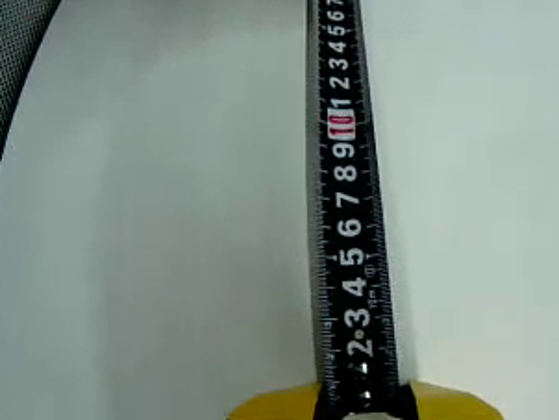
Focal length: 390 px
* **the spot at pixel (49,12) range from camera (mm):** 258
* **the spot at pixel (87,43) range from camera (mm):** 213
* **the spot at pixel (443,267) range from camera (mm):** 131
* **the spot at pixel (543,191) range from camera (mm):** 130
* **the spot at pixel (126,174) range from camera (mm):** 173
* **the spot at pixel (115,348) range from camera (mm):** 150
